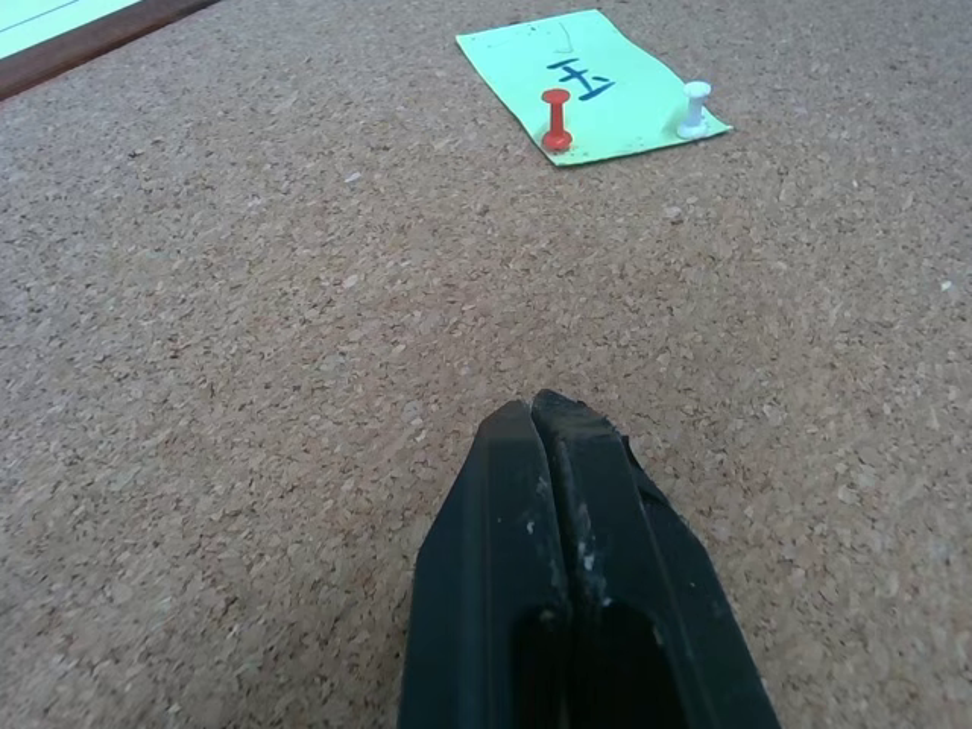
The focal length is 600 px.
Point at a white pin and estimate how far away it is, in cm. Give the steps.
Position in the image: (693, 128)
Edges: (691, 139), (696, 81)
Apparent span = sqrt((696 - 691)^2 + (139 - 81)^2) = 58 px
True span ≈ 1.4 cm
Distance = focal length * true span / apparent span = 600 * 1.4 / 58 = 14.5 cm
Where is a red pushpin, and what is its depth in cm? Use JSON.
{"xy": [558, 140], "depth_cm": 14.9}
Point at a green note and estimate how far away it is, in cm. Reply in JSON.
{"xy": [626, 107], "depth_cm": 16.3}
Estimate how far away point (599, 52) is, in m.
0.18
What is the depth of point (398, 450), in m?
0.10
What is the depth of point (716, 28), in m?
0.19
